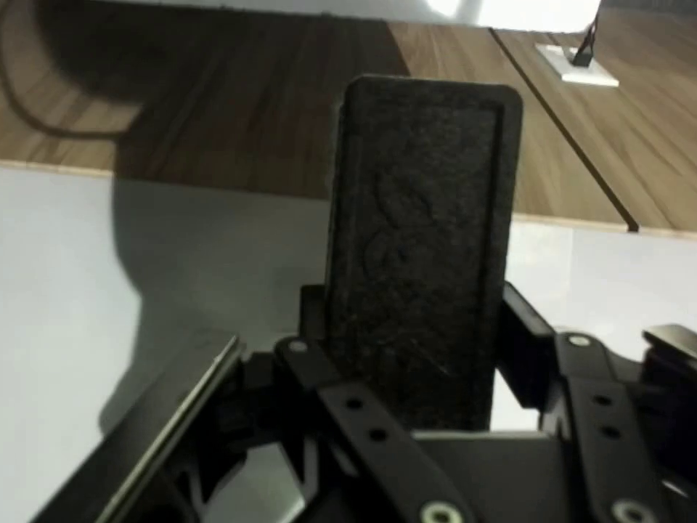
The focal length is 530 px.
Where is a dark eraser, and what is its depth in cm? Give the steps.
Position in the image: (426, 233)
Endpoints: (328, 243), (506, 262)
Size in pixels = √((506 - 328)² + (262 - 243)²) = 179 px
Physical size ≈ 4.9 cm
Depth = focal length × physical size / size in pixels = 530 × 4.9 / 179 = 14.5 cm
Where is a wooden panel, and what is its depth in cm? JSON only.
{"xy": [687, 145], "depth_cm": 58.8}
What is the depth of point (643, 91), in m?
0.71
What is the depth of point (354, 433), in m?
0.09
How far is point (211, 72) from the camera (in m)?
0.66
